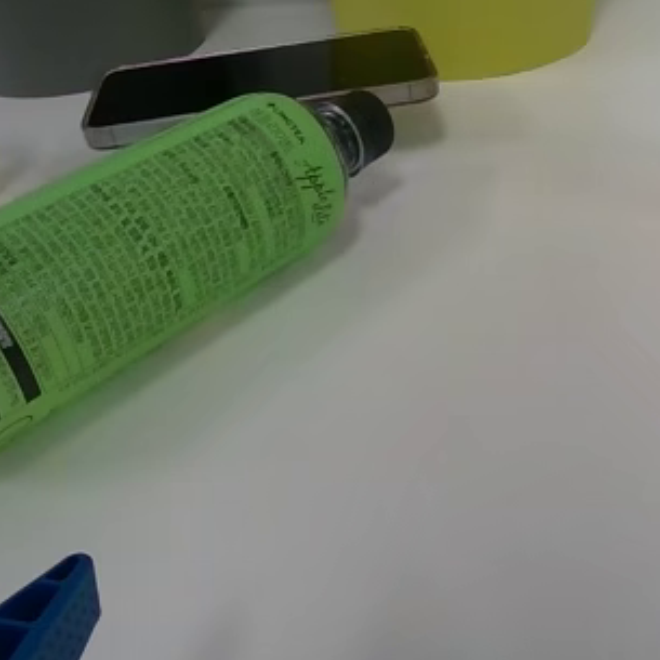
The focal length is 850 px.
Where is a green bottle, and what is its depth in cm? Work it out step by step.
Pixel: (133, 267)
Edge pixels: (94, 164), (179, 334)
Apparent size = sqrt((179 - 94)^2 + (334 - 164)^2) = 190 px
Real size: about 6.1 cm
Distance = focal length * real size / apparent size = 850 * 6.1 / 190 = 27.3 cm
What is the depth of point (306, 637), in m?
0.20
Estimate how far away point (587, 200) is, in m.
0.35
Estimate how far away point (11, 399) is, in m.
0.24
